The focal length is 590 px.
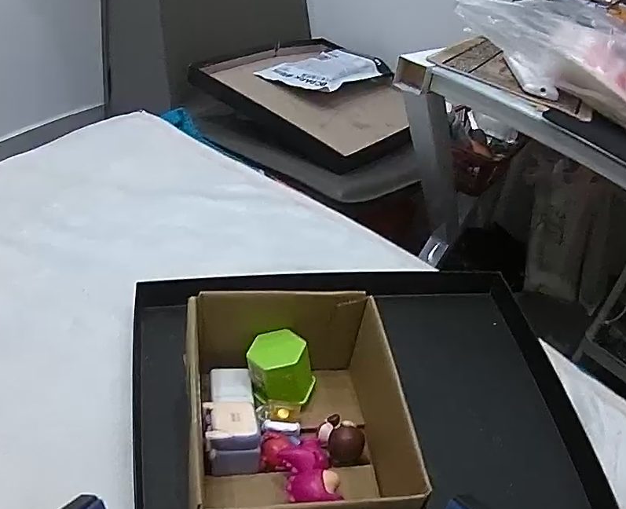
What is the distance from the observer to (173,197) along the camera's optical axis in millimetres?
758

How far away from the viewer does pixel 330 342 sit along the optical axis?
1.681 ft

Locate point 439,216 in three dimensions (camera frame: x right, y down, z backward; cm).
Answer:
(20.8, -6.7, -95.4)

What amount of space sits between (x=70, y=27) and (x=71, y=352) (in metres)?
1.511

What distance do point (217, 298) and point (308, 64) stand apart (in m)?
0.746

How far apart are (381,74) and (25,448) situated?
0.988 metres

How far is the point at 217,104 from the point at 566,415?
2.693 ft

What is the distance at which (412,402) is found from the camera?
528mm

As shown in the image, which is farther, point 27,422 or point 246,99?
point 246,99

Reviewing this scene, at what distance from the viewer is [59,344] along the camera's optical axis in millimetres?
529

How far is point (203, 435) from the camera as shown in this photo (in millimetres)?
418

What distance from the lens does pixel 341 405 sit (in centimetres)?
50.0

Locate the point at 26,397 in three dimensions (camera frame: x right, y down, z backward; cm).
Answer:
(-25.9, 12.1, -47.3)

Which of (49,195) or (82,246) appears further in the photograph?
(49,195)

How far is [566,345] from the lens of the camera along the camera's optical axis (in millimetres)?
1058

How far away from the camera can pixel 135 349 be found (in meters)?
0.506

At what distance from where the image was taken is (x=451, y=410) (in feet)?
1.726

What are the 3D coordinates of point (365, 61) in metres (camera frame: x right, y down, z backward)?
(0.109, -0.396, -1.149)

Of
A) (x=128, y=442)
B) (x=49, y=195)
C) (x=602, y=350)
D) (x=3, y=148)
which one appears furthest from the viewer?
(x=3, y=148)

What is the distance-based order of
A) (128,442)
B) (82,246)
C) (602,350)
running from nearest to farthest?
1. (128,442)
2. (82,246)
3. (602,350)

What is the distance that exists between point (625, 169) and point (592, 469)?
29.7cm

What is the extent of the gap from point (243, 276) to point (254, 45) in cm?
72.3

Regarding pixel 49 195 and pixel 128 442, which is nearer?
pixel 128 442
